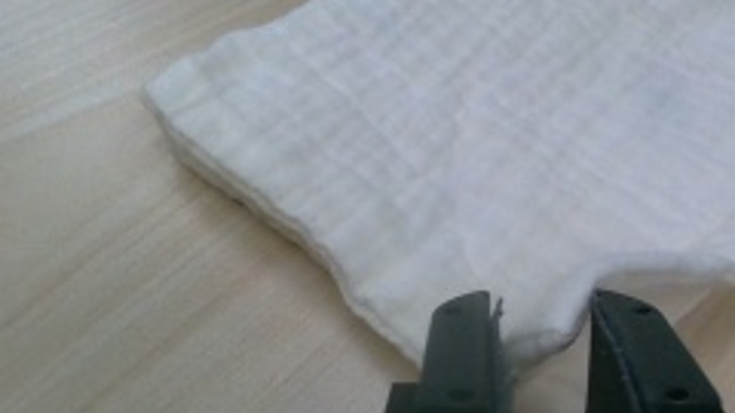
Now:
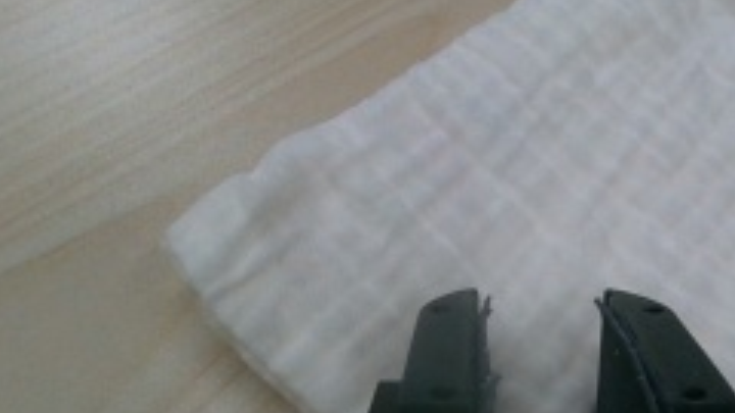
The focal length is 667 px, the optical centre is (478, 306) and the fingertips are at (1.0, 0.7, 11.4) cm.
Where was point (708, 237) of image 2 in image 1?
[534, 99]
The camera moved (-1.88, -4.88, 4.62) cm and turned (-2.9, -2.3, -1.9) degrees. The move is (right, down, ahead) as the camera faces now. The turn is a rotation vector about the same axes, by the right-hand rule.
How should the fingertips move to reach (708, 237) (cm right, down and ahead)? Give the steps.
Match in image 1: (534, 99)
Lens distortion: small
With the camera's turn undone = (534, 99) rotated by (2.9, 2.3, 1.9) degrees = (570, 63)
Shift in y = 63 - 237 = -174 px
Pixels from centre = 63 - 306 = -243 px
Depth = (focal length * move down - pixels from centre * move ahead) / shift = (667 * (-4.88) - (-243) * 4.62) / (-174) = (-3254.96 - (-1122.66)) / (-174) = -2132.3 / (-174) = 12.3 cm
Right of the camera = (x - centre x) * depth / focal length = (708 - 478) * 12.3 / 667 = 4.2 cm
Down from the camera = (y - centre y) * depth / focal length = (237 - 306) * 12.3 / 667 = -1.3 cm
Offset = (right, down, depth) - fingertips = (4.2, -1.3, 12.3) - (1.0, 0.7, 11.4) = (3.2, -2.0, 0.9) cm
Between the fingers? maybe
